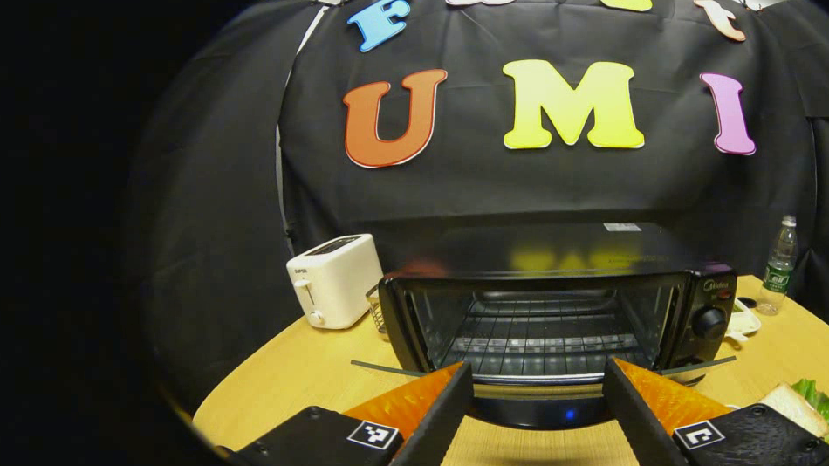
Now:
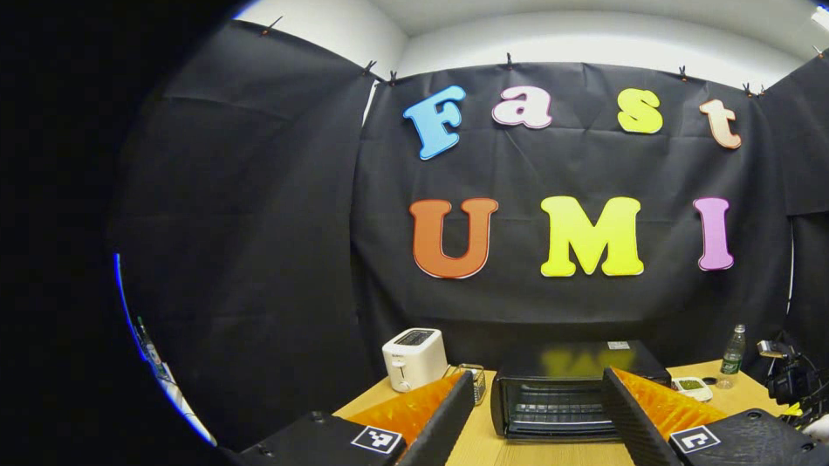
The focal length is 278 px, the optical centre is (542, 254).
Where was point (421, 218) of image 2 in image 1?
[355, 106]
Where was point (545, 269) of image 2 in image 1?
[510, 139]
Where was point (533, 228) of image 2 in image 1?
[493, 94]
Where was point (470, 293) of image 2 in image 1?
[413, 183]
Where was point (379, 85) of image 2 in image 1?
[327, 9]
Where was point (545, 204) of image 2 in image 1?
[509, 68]
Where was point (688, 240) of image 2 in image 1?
[698, 115]
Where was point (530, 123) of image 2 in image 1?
[490, 1]
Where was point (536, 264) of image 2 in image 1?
[497, 135]
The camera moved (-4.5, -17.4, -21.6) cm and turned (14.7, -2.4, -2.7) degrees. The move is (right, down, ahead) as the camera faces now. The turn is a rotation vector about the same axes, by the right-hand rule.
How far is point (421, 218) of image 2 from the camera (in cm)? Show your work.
In image 1: (355, 106)
Lens distortion: too large to triangulate
Depth by eye ≈ 82.4 cm
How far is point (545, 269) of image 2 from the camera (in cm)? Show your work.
In image 1: (510, 139)
Lens distortion: too large to triangulate
Depth by eye ≈ 81.8 cm
